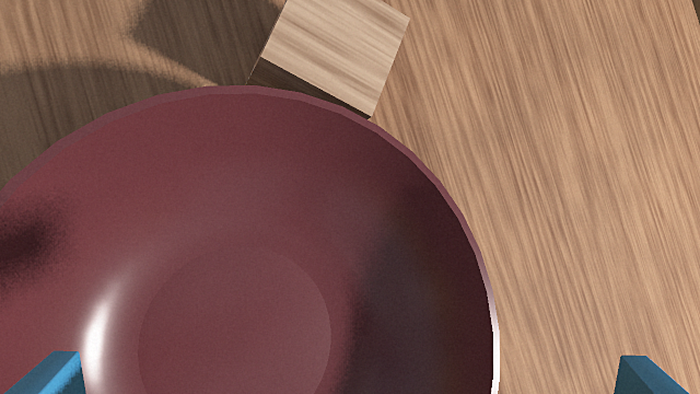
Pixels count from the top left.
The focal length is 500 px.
Based on this photo, what's the distance between the spot at pixel (x=271, y=265) and the cube at (x=331, y=50)?
about 9.4 centimetres
So is the cube at (x=331, y=50) further from the camera than 9 centimetres, would you say?
yes
what is distance of the bowl at (x=243, y=255) to the camera
about 21.4 centimetres
For this image, is the spot at pixel (x=503, y=299) less than 11 centimetres away from the camera?
no
Give the depth of the spot at pixel (x=443, y=39) relative to the camera.
about 27.2 centimetres
I'd like the distance from the camera to the spot at pixel (x=143, y=250).
about 19.7 centimetres
Determine whether the spot at pixel (x=171, y=104) is positioned farther from the camera than the spot at pixel (x=271, y=265).
no
